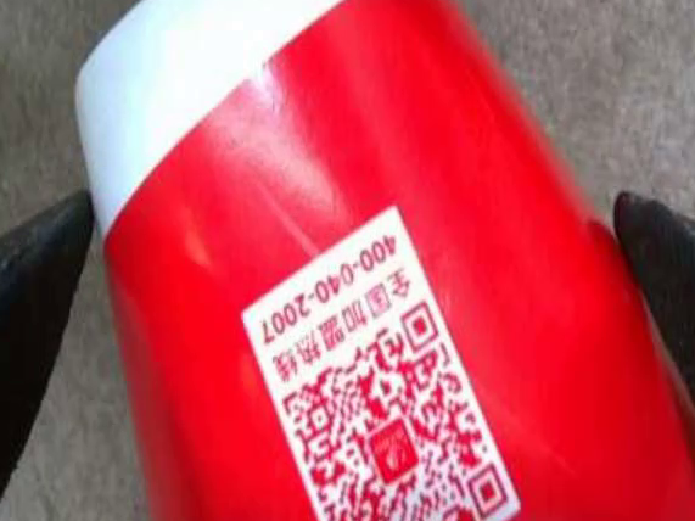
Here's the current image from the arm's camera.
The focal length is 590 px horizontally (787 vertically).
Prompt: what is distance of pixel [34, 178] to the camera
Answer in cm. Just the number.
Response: 19

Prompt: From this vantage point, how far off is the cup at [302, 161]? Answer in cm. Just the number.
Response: 10

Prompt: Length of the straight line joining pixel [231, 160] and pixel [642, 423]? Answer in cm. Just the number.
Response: 8

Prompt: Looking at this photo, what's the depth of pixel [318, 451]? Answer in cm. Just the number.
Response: 10

